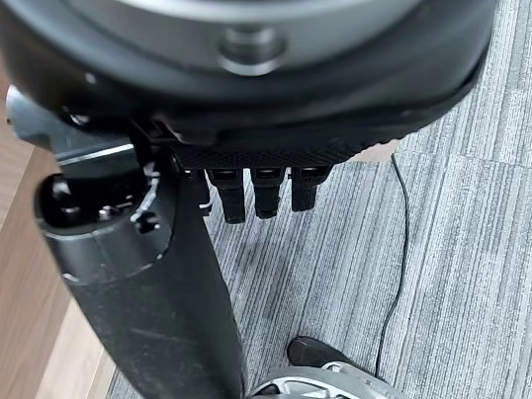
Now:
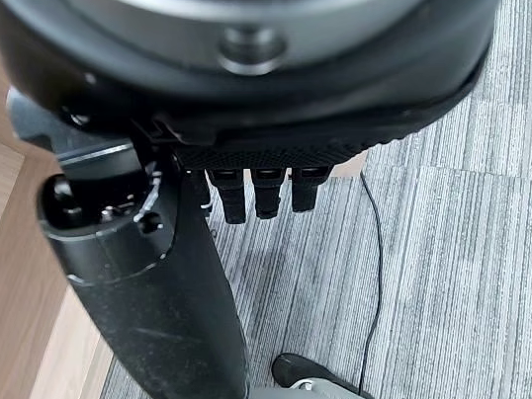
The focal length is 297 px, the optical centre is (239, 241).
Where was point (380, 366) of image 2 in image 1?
[396, 353]
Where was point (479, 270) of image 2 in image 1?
[502, 262]
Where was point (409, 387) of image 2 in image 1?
[424, 375]
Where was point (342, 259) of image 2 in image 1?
[363, 245]
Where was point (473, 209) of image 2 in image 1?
[500, 201]
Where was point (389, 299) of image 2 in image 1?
[409, 288]
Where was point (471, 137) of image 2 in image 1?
[503, 128]
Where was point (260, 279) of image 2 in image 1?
[279, 262]
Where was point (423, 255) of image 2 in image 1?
[447, 245]
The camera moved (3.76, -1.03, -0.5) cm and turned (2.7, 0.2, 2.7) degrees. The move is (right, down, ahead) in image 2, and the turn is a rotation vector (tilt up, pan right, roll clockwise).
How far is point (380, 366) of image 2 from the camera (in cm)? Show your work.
Same point in image 1: (396, 353)
Lens distortion: small
Without the rotation = (396, 353) rotated by (-2.7, -0.2, -2.7) degrees = (403, 361)
Disparity in x = 403 − 380 = 23 px
Pixels from centre = 403 − 239 = 164 px
Depth = (focal length × move right − pixels from centre × move ahead) / disparity = (297 × 3.76 − 164 × (-0.5)) / 23 = (1116.72 − (-82)) / 23 = 1198.72 / 23 = 52.1 cm
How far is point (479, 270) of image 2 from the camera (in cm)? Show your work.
Same point in image 1: (502, 262)
Lens distortion: small
Without the rotation = (502, 262) rotated by (-2.7, -0.2, -2.7) degrees = (502, 264)
Disparity in x = 502 − 479 = 23 px
Pixels from centre = 502 − 239 = 263 px
Depth = (focal length × move right − pixels from centre × move ahead) / disparity = (297 × 3.76 − 263 × (-0.5)) / 23 = (1116.72 − (-131.5)) / 23 = 1248.22 / 23 = 54.3 cm
